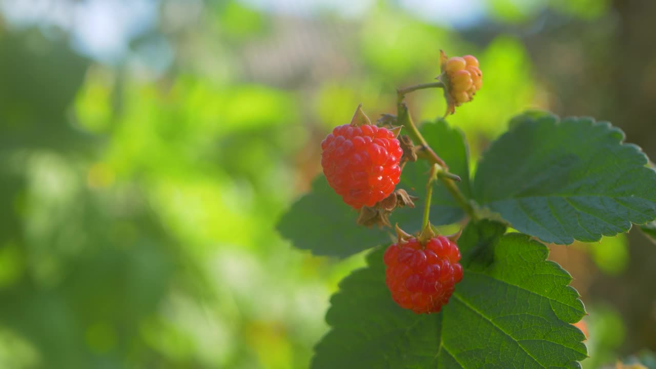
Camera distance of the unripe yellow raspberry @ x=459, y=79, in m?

0.175

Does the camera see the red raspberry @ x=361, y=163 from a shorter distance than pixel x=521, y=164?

yes

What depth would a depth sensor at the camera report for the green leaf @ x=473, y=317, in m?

0.171

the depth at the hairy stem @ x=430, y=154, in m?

0.175

